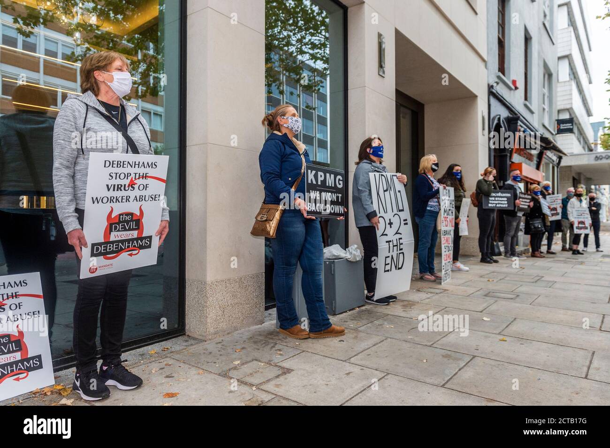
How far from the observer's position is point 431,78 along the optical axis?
10102 mm

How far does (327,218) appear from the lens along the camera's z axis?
4.17m

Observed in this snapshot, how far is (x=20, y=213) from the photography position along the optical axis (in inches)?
120

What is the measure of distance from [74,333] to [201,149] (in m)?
1.95

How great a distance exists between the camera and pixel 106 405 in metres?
2.58

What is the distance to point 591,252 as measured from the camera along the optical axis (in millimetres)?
13164

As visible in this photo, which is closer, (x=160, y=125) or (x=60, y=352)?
(x=60, y=352)

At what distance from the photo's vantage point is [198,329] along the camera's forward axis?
3924mm

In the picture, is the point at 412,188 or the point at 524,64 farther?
the point at 524,64

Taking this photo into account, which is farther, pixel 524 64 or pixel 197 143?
pixel 524 64

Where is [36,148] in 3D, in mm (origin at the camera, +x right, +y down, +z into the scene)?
(-2009, -566, 3162)

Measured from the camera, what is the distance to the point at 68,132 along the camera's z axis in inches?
99.9

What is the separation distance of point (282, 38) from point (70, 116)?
3809 millimetres

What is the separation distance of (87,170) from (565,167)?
34845 millimetres

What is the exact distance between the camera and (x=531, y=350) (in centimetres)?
364

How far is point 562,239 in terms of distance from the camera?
12.9 m

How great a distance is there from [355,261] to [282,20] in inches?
134

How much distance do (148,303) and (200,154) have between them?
4.84 feet

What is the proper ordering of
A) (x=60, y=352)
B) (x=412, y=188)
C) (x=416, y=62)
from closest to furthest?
(x=60, y=352)
(x=416, y=62)
(x=412, y=188)

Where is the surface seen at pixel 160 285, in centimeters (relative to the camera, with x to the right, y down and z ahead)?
(-138, 59, 404)

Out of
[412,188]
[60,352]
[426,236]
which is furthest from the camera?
[412,188]

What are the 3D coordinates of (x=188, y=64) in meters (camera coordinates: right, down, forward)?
(-1.13, -1.54, 4.09)

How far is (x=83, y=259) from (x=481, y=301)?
15.7ft
